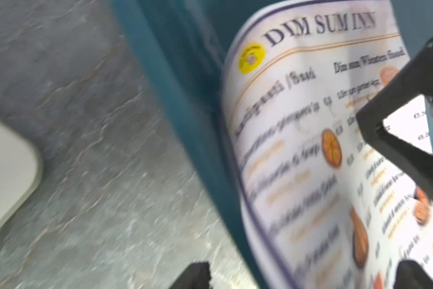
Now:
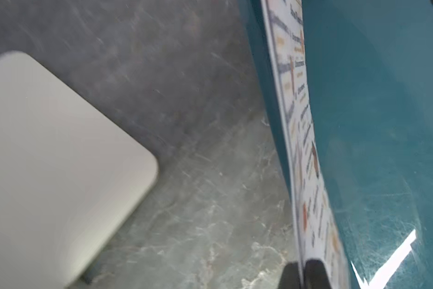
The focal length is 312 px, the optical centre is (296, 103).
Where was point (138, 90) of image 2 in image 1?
[2, 40]
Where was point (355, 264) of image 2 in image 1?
out of view
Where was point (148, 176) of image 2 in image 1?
[25, 179]
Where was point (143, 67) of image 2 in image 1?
[12, 4]
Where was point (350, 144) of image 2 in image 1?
hidden
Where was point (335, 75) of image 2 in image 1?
hidden
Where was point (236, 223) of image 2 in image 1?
[167, 243]
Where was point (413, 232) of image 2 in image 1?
hidden
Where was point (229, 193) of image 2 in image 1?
[157, 201]
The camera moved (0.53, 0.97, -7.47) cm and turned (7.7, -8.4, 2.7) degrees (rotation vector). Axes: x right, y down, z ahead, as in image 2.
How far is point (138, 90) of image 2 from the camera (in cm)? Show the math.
In image 1: (2, 40)
Lens distortion: small
Corrected for the turn = (2, 40) rotated by (-7.7, 8.4, -2.7) degrees = (80, 98)
Disparity in x = 80 - 138 = -58 px
Pixels from centre = 80 - 296 = -216 px
Depth = (focal length · move right - pixels from centre · move ahead) / disparity = (312 · 0.53 - (-216) · (-7.47)) / (-58) = (165.36 - 1613.52) / (-58) = -1448.16 / (-58) = 25.0 cm
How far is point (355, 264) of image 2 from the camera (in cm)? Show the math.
In image 1: out of view, so can't triangulate
Estimated depth ≈ 23.6 cm
